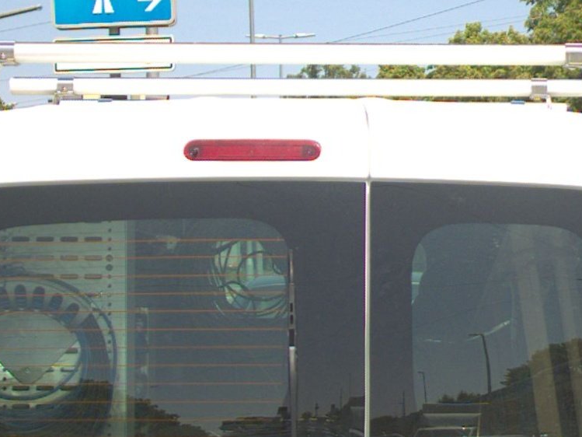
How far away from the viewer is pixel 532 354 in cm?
491

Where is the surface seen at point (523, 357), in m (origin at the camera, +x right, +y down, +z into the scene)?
(0.45, 0.27, 5.16)

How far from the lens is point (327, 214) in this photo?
4.49 metres

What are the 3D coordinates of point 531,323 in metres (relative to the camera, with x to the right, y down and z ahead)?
(0.44, 0.19, 4.85)

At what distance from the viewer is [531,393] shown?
4.89m

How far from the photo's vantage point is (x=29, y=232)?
454 cm

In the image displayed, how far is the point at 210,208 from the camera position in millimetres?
4446

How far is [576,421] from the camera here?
15.0 ft

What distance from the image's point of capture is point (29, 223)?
4.57 meters

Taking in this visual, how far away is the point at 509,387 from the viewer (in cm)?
535

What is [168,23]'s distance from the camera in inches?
1039
